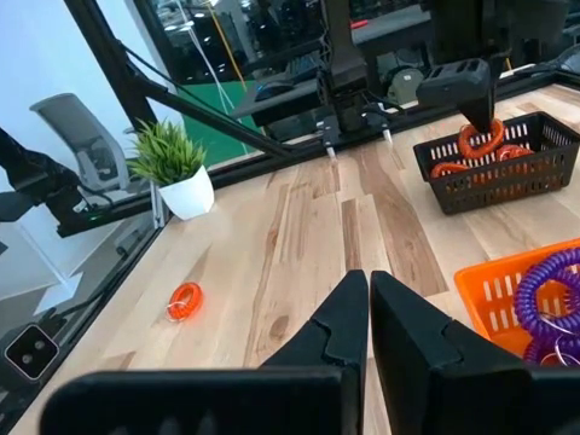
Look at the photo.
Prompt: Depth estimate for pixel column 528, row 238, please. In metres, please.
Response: 0.333

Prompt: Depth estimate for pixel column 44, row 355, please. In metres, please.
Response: 0.430

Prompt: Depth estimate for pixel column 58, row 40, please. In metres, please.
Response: 3.268

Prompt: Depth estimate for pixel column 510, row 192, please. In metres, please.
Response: 0.383

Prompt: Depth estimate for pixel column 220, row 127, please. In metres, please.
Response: 0.742

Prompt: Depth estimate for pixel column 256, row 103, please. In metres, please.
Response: 1.120

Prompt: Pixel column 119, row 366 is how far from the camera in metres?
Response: 0.403

